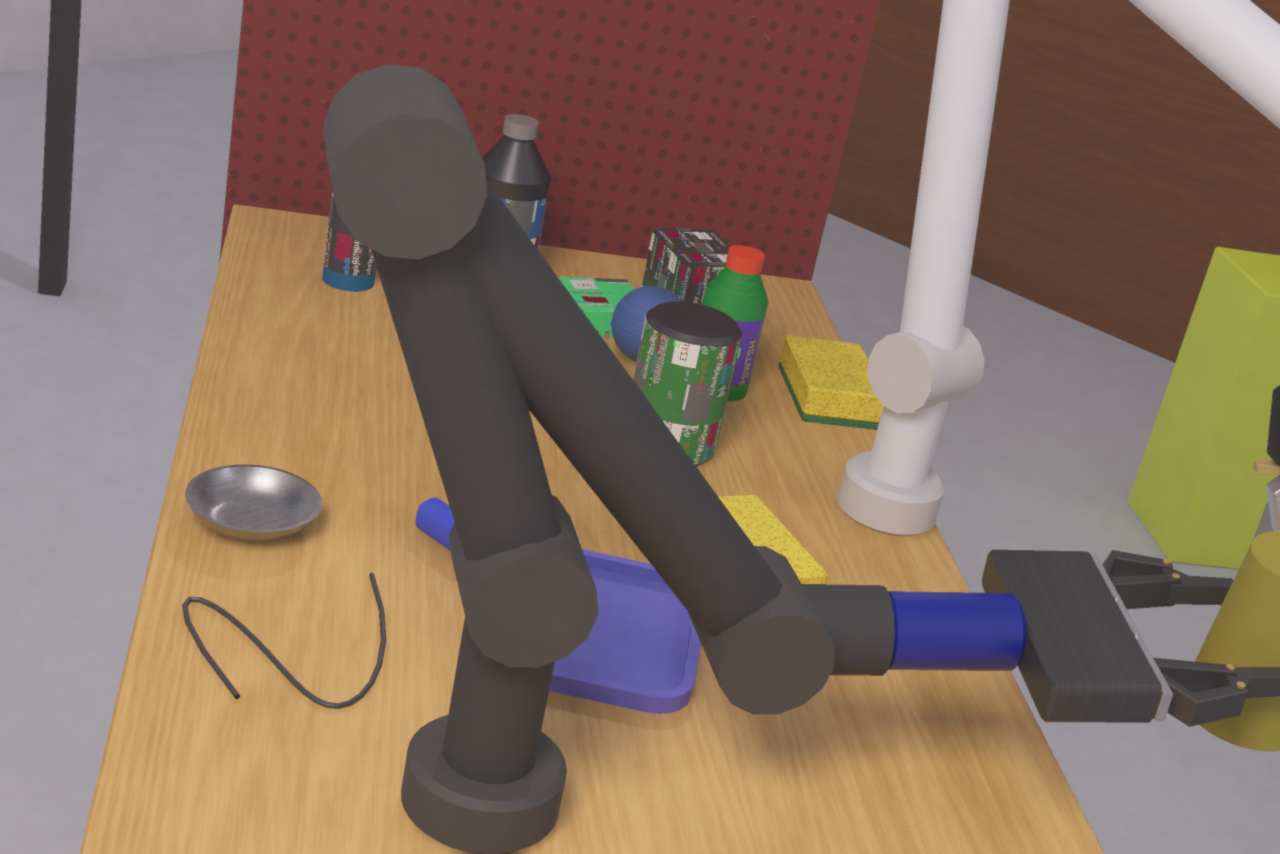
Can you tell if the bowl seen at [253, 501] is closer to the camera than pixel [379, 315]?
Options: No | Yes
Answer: Yes
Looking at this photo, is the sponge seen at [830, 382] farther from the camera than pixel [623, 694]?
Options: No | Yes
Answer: Yes
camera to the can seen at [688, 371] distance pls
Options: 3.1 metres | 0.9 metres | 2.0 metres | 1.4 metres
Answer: 1.4 metres
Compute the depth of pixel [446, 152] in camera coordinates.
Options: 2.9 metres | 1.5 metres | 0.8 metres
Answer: 0.8 metres
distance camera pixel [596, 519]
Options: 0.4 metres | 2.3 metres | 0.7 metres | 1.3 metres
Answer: 1.3 metres
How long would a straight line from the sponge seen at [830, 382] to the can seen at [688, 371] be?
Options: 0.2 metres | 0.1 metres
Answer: 0.2 metres
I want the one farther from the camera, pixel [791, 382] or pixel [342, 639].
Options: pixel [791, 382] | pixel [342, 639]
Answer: pixel [791, 382]
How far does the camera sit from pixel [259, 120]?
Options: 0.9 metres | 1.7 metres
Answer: 1.7 metres
